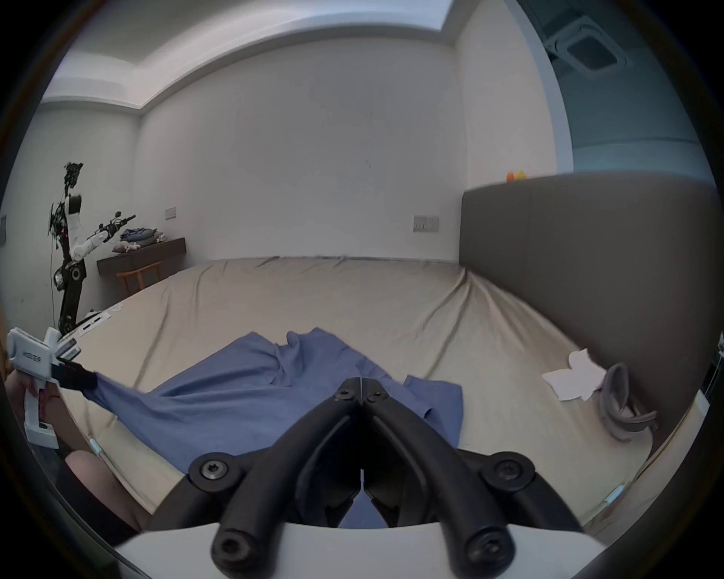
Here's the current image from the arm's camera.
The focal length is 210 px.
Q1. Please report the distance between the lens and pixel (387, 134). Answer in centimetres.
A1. Approximately 116.8 cm.

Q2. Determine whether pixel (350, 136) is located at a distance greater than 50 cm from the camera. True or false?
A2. True.

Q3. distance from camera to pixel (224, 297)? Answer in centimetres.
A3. Approximately 76.7 cm.

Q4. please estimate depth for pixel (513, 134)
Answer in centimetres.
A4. Approximately 66.3 cm.

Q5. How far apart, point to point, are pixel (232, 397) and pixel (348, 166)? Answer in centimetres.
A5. Approximately 138.8 cm.

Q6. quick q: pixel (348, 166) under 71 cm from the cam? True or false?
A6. False.

